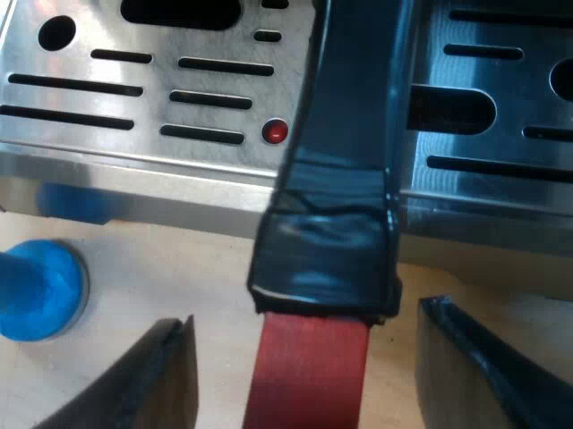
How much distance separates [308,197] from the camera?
0.333ft

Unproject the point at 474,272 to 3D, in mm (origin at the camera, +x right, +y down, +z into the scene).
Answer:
(74, 20, 228)

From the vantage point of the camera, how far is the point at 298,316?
0.322 feet

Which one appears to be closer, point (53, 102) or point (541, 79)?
point (541, 79)

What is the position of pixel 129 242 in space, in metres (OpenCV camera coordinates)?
(-0.085, 0.009, 0.281)

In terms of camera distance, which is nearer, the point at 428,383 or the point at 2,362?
the point at 428,383

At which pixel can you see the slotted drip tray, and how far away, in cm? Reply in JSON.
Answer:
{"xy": [134, 89], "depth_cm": 23.8}

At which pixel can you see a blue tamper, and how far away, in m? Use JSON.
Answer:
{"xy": [36, 290], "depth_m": 0.256}

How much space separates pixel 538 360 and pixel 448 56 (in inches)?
5.26

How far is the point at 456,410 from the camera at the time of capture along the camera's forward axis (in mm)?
101

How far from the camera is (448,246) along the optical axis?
0.212 m

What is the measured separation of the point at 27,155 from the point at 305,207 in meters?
0.182

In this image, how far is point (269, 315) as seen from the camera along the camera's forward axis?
99 mm

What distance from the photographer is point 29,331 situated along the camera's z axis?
0.863 ft

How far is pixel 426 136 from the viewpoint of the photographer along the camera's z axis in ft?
0.690

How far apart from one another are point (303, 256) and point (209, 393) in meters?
0.179

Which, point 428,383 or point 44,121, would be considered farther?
point 44,121

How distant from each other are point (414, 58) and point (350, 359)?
0.525ft

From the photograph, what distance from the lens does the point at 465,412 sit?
0.095 m
